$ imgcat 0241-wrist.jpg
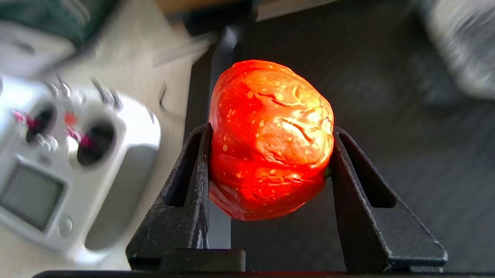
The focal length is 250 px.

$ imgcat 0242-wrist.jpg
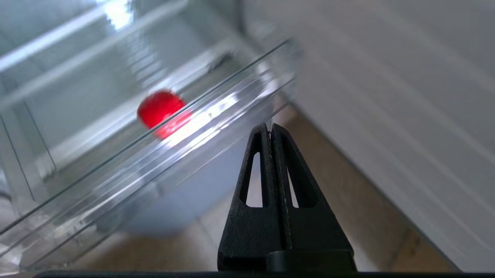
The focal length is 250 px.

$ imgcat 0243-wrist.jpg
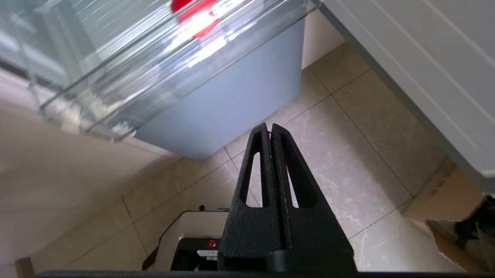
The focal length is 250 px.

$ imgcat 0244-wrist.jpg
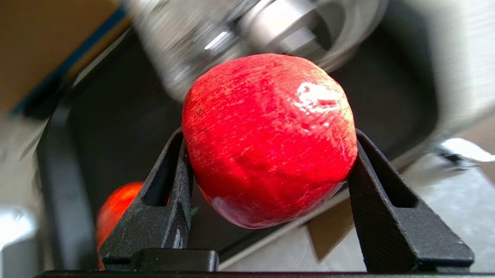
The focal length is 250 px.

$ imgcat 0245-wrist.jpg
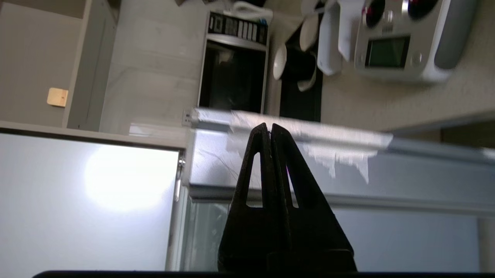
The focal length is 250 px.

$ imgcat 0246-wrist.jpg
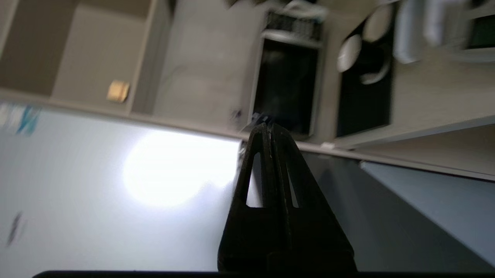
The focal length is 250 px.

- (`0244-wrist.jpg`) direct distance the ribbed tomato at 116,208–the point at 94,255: 12 centimetres
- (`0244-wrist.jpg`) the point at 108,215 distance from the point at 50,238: 10 centimetres
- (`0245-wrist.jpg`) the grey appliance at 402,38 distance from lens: 34 centimetres
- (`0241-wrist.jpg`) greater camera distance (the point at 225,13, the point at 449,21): The point at 225,13
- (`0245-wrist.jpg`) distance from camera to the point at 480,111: 29 centimetres
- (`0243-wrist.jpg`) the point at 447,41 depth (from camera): 26 centimetres
